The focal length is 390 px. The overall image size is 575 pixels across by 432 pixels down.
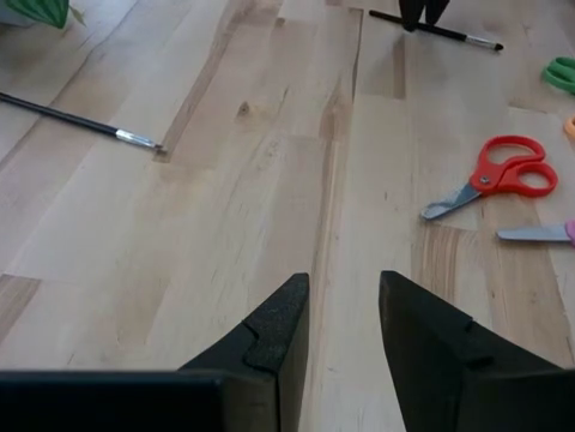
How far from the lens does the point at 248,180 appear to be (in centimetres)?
25.6

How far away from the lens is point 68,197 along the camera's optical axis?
0.800 ft

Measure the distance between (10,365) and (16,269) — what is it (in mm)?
53

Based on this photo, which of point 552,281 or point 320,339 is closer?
point 320,339

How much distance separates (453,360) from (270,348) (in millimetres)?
30

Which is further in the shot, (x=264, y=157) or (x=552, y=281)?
(x=264, y=157)

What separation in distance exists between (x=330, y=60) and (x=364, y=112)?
7.6cm

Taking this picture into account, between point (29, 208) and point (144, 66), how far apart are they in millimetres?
157

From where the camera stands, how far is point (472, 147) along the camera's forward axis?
284 mm

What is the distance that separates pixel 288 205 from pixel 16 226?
0.516ft

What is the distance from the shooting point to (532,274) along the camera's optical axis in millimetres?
217

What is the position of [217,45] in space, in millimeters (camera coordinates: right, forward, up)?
(-64, 357, 155)

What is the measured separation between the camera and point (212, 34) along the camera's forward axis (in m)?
0.369

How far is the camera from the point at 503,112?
0.312 meters

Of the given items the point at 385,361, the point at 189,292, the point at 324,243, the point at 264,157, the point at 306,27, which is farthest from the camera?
the point at 306,27

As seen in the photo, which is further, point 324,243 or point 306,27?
point 306,27

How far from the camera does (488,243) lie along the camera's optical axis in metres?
0.230

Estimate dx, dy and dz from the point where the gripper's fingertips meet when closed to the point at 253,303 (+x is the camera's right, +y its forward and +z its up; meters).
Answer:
(-0.034, 0.095, -0.025)

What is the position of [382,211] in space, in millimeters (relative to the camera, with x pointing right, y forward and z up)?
(60, 243, 3)

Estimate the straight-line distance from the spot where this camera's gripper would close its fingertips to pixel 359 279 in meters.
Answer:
0.108

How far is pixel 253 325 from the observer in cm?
7.3

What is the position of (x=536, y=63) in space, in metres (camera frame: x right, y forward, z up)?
(0.242, 0.362, 0.149)

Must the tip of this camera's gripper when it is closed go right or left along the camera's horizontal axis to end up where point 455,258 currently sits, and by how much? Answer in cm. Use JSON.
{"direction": "right", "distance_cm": 8.3}

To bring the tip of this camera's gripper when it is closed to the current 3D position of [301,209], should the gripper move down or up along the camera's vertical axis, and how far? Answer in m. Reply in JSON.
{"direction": "up", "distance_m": 0.024}

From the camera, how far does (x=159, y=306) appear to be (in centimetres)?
20.1

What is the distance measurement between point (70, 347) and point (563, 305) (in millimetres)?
257

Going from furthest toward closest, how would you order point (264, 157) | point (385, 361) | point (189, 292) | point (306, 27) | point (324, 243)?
point (306, 27) → point (264, 157) → point (324, 243) → point (189, 292) → point (385, 361)
